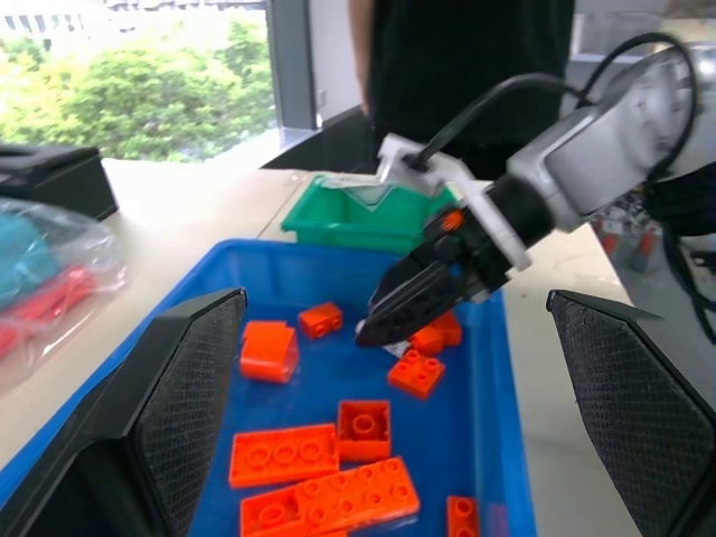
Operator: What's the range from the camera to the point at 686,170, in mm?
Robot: 227 millimetres
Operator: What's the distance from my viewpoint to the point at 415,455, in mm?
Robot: 249 millimetres
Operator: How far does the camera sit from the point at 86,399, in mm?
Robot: 64 millimetres
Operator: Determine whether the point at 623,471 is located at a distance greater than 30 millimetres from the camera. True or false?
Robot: true
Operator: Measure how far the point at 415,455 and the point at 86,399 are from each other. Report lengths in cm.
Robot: 21.6 centimetres
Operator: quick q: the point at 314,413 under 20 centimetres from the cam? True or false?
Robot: false
